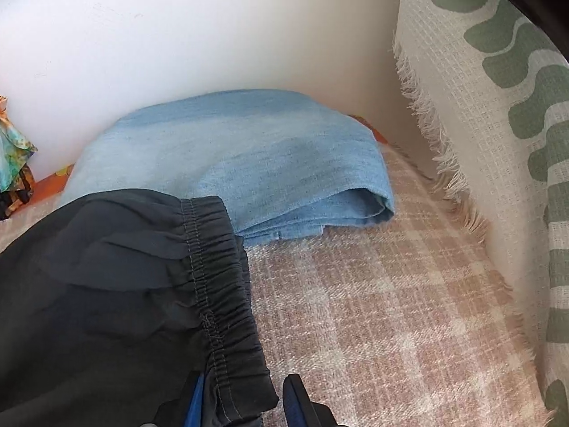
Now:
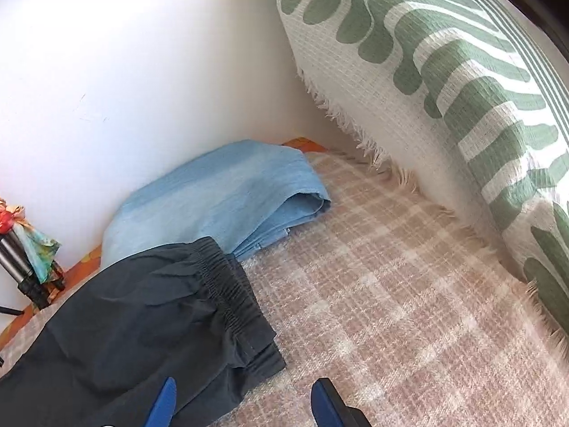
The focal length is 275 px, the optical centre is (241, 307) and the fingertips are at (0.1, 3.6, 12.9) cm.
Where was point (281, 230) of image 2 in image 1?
[317, 225]
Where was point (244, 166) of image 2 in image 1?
[290, 120]
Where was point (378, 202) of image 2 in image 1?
[439, 237]
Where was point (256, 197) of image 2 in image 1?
[299, 168]
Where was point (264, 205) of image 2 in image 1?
[308, 184]
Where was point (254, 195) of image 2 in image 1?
[296, 163]
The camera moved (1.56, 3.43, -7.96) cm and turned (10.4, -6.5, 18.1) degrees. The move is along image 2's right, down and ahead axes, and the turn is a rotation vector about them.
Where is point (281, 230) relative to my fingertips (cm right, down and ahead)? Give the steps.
Same point in image 1: (317, 225)
Lens distortion: small
Without the rotation = (317, 225) rotated by (-10.4, 6.5, -18.1) degrees = (325, 251)
Disparity in x = 325 - 281 = 44 px
Pixels from centre = 325 - 241 = 84 px
Depth = (focal length * move right - pixels from centre * move ahead) / disparity = (275 * 1.56 - 84 * (-7.96)) / 44 = (429 - (-668.64)) / 44 = 1097.64 / 44 = 24.9 cm
Right of the camera: about 3.8 cm
Down from the camera: about -7.2 cm
Offset = (right, down, depth) - fingertips = (3.8, -7.2, 24.9) - (0.1, 3.6, 12.9) = (3.7, -10.8, 12.0) cm
Between the fingers? no
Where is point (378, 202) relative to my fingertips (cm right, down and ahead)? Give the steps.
Same point in image 1: (439, 237)
Lens distortion: too large to triangulate
Depth: about 25.3 cm
Right of the camera: about 14.7 cm
Down from the camera: about -11.2 cm
Offset = (right, down, depth) - fingertips = (14.7, -11.2, 25.3) - (0.1, 3.6, 12.9) = (14.6, -14.8, 12.4) cm
Between the fingers? no
